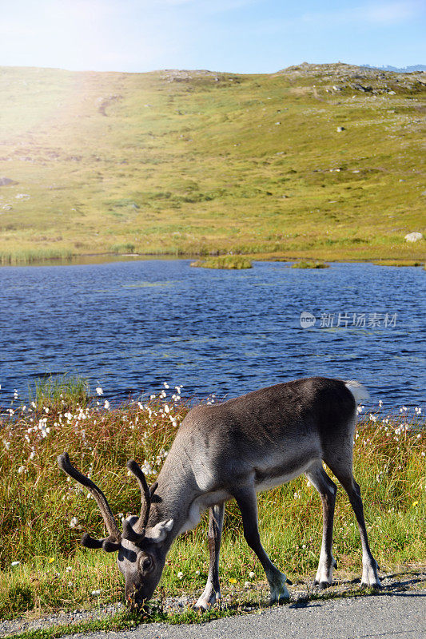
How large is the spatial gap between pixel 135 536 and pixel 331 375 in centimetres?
1894

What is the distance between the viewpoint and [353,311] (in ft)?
138

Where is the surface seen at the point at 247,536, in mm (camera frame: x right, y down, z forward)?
(377, 2378, 6770)

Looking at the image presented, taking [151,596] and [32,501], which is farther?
[32,501]

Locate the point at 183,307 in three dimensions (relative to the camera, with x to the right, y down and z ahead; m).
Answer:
(-2.13, -0.89, 44.56)

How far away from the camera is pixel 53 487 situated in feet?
34.0

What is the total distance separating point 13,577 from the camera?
7648mm

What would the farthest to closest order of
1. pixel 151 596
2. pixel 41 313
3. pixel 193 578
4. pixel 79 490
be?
pixel 41 313, pixel 79 490, pixel 193 578, pixel 151 596

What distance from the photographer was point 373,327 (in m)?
36.9

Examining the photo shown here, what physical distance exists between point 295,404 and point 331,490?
54.5 inches

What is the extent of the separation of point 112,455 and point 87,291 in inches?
1749

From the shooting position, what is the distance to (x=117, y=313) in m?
42.4

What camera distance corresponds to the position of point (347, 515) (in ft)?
32.9

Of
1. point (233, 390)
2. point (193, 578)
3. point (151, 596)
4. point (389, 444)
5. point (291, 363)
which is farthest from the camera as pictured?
point (291, 363)

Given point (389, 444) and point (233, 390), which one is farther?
point (233, 390)

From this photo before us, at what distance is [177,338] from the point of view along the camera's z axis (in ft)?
110

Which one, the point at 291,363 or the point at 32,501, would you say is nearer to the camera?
the point at 32,501

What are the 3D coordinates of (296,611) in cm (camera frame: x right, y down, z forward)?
(91, 318, 672)

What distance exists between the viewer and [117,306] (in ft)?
151

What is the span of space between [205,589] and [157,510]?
4.32ft

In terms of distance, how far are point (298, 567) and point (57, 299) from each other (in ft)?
145

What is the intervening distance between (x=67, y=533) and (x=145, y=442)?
8.32 ft

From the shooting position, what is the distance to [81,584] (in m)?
7.40
